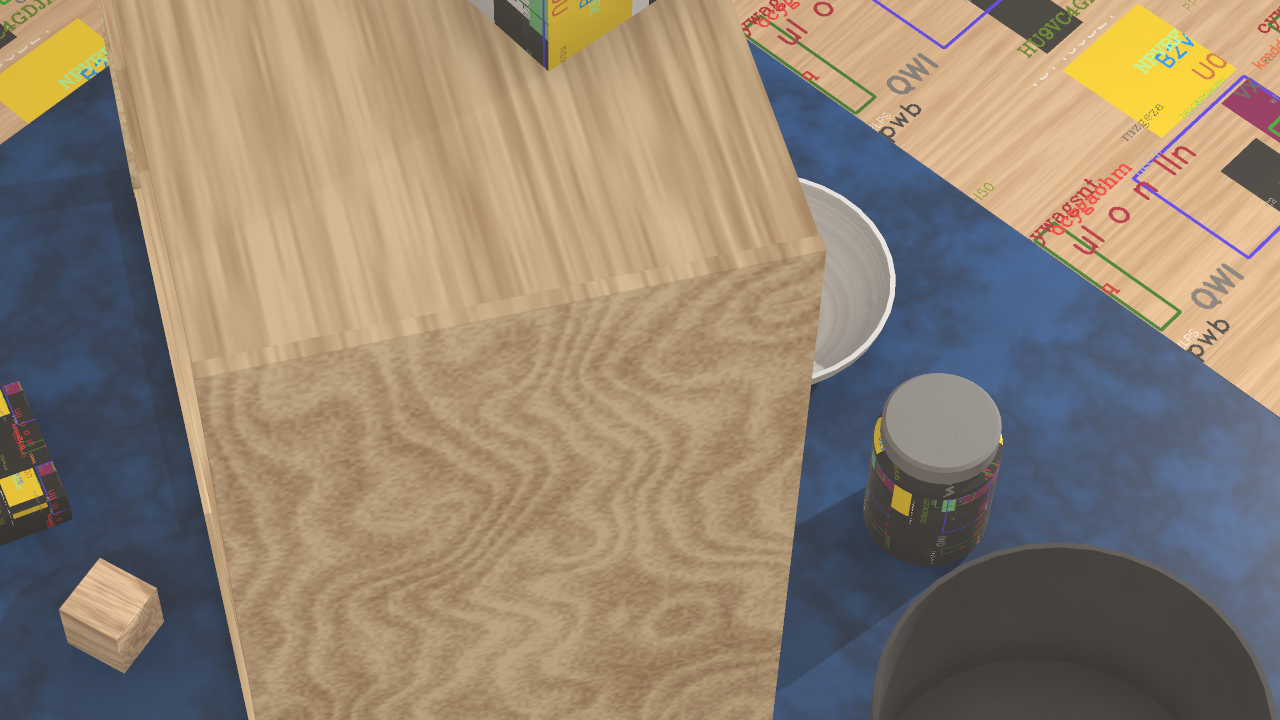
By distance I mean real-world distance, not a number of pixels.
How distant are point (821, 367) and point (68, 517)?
432 mm

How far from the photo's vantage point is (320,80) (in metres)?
1.189

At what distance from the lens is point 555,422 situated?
3.916 feet

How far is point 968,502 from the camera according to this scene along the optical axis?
1620mm

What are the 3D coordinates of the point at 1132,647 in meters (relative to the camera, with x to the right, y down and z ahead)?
(0.261, 0.152, 1.603)

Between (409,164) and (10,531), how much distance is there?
0.584 metres

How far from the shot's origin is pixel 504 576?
1.280 meters

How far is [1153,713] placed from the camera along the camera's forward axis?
5.314ft

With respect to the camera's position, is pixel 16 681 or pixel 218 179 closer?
pixel 218 179

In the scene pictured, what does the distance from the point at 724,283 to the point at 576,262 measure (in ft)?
0.186

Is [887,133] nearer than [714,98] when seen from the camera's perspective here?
No

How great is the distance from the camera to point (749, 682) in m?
1.417

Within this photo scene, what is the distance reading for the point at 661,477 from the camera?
1.248 metres

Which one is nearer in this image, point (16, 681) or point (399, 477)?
point (399, 477)

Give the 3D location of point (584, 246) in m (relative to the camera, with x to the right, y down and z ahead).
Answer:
(-0.021, -0.043, 1.145)

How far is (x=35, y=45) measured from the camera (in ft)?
9.220

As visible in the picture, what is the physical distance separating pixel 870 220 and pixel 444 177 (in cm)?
63.2

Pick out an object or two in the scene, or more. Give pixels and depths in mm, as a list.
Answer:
- cube (111, 615): 1604 mm
